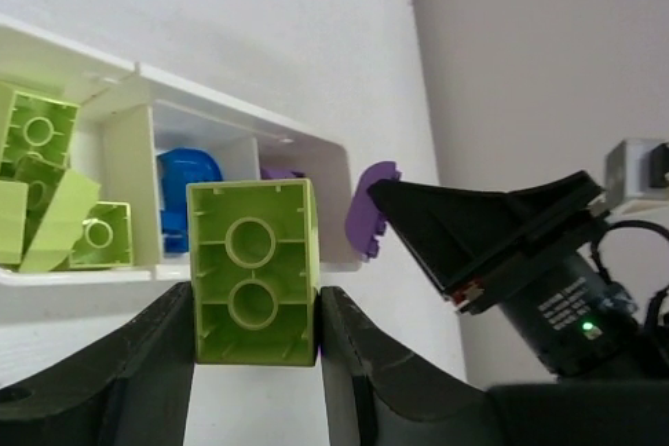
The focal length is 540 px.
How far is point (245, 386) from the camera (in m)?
0.359
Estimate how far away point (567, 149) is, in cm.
71.4
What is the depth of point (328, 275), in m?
0.470
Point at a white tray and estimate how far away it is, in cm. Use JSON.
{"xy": [142, 112], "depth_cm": 27.0}
